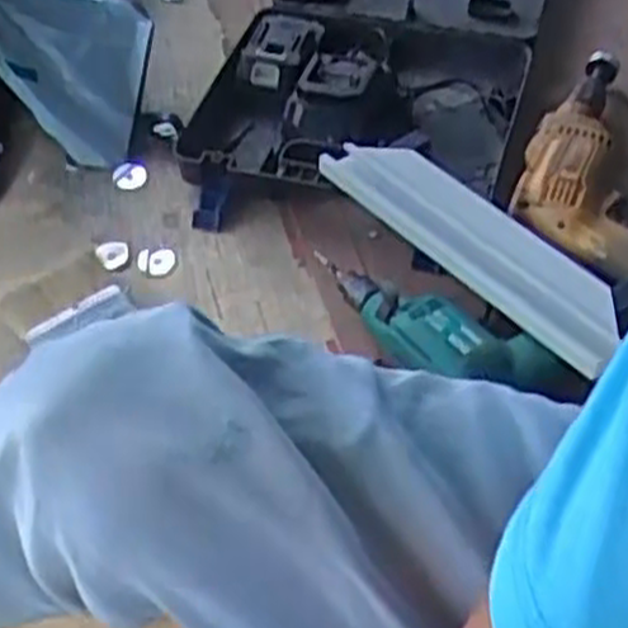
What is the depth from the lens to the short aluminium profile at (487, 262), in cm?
89.6
